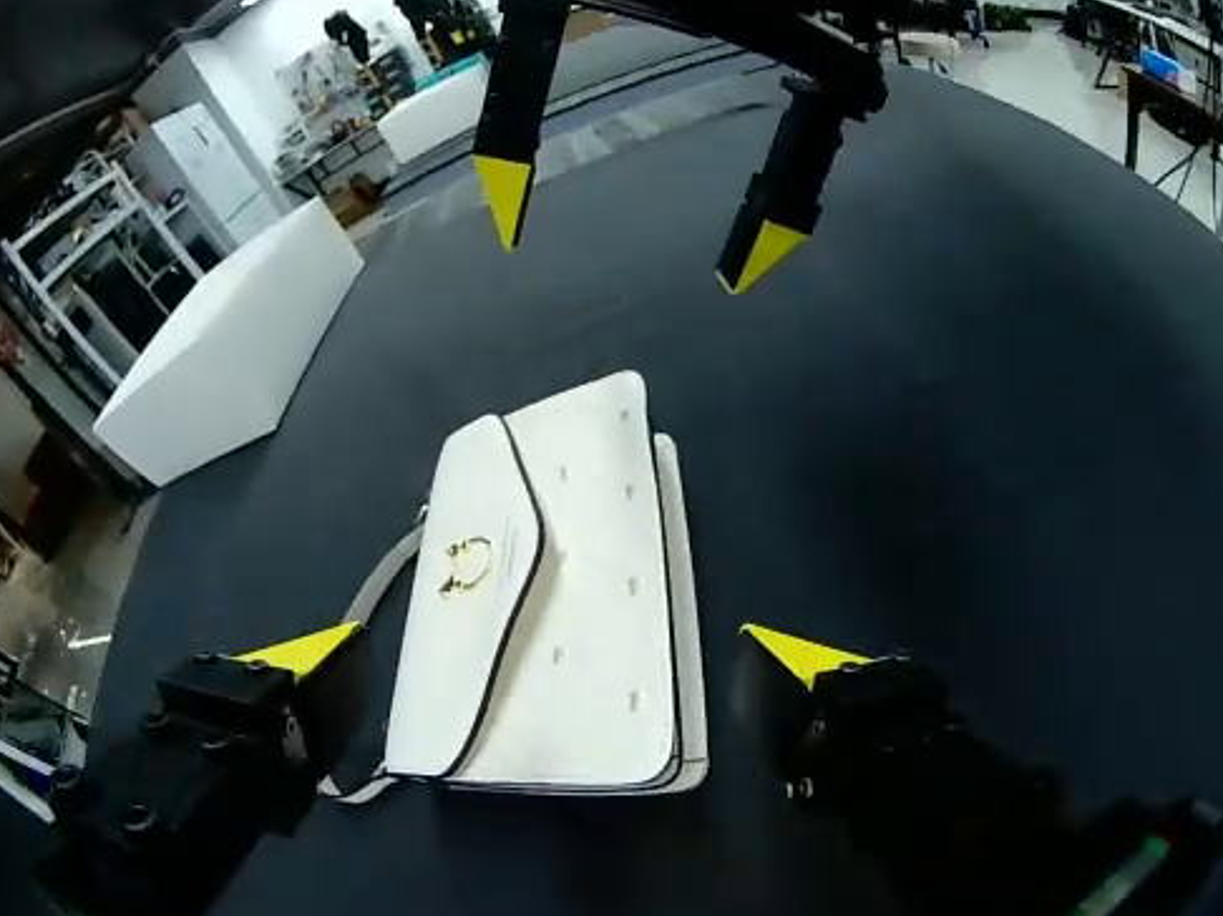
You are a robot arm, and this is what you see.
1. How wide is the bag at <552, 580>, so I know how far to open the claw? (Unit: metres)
0.14
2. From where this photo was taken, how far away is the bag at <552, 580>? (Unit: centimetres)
22
